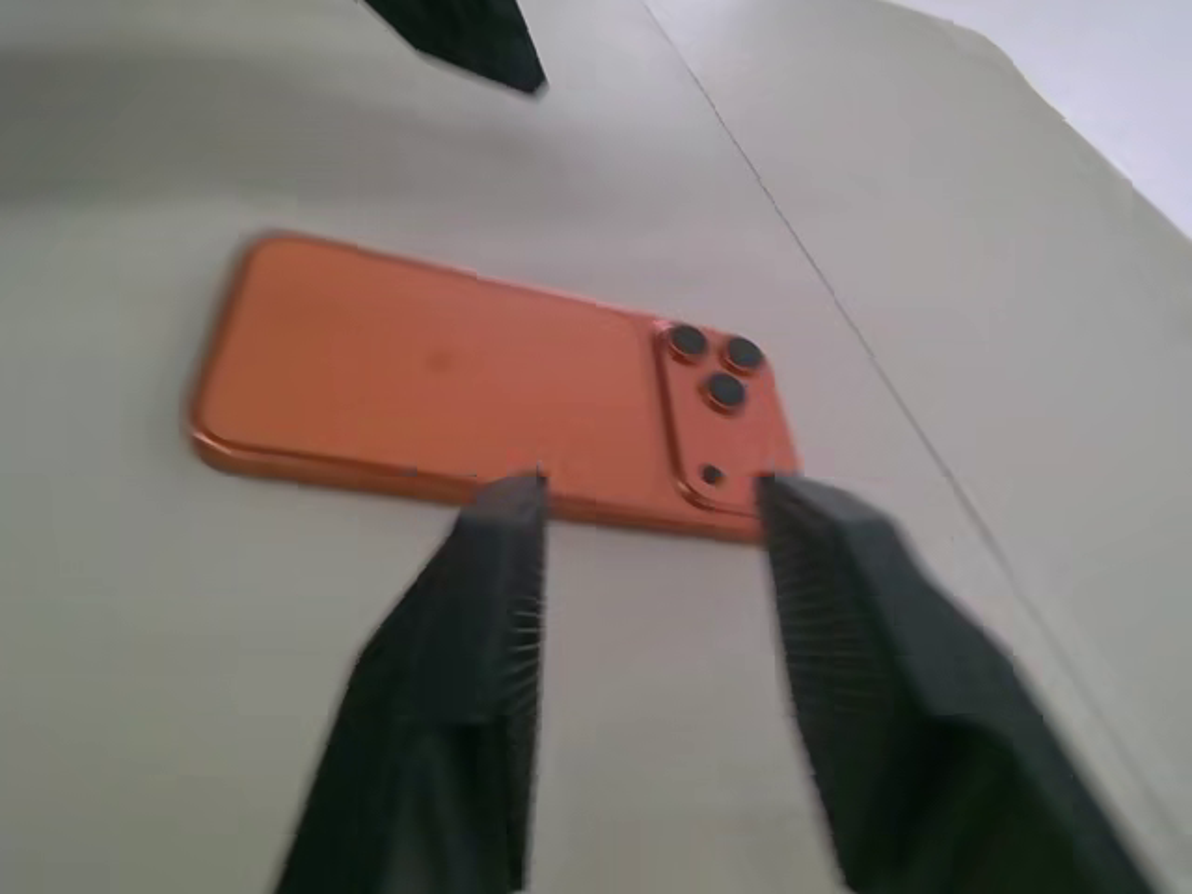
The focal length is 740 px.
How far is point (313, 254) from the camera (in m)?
0.208
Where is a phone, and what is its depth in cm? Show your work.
Location: (677, 427)
Edges: (211, 344), (790, 441)
Size in pixels = sqrt((790 - 211)^2 + (441 - 344)^2) = 587 px
Physical size: about 16.3 cm
Distance from the camera = focal length * physical size / size in pixels = 740 * 16.3 / 587 = 20.5 cm
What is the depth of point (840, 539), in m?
0.073
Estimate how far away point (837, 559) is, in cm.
7.2
